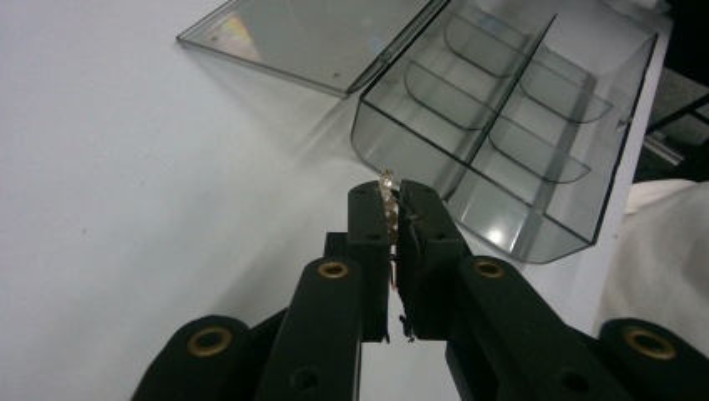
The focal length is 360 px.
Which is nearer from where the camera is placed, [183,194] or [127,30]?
[183,194]

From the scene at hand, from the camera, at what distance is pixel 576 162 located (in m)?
0.20

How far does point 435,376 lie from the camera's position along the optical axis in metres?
0.16

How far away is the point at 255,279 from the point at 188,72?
0.13 metres

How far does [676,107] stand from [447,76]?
4.643ft

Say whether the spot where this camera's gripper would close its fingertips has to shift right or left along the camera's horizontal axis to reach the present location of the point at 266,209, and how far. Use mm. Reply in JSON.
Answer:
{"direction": "left", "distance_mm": 54}

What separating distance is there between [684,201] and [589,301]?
166mm

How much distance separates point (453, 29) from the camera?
0.814 ft

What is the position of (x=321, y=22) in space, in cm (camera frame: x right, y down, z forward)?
(-2.3, -12.3, 24.9)

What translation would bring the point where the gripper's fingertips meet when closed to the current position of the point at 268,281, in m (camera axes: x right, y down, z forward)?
(-0.050, 0.030, 0.055)

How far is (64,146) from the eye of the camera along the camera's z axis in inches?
7.07

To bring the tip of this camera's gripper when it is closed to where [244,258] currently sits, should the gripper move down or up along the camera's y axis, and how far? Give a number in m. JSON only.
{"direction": "down", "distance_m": 0.020}

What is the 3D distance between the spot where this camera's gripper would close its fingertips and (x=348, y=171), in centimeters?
9.2

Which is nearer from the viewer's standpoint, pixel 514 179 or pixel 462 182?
pixel 462 182

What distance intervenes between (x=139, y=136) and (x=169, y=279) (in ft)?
0.26

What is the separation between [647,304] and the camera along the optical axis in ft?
0.74

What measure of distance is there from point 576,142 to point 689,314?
0.12 metres

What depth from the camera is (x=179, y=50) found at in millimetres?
217

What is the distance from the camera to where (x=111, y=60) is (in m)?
0.21

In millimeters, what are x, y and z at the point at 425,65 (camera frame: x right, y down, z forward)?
(48, -92, 245)

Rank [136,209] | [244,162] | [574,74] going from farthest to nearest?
[574,74], [244,162], [136,209]

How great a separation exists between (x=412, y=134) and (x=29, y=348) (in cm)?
17.9

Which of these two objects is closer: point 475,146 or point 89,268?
point 89,268

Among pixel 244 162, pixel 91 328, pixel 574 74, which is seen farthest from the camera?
pixel 574 74

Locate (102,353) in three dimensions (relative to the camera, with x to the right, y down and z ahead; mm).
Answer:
(-102, 62, 145)

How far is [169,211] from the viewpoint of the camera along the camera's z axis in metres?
0.17

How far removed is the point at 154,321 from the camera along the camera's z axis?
15.3cm
